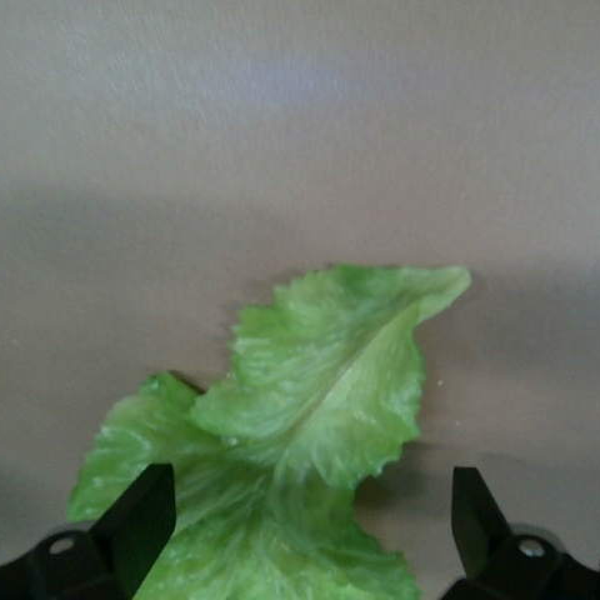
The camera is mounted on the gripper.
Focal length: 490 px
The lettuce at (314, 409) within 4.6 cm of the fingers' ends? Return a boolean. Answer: True
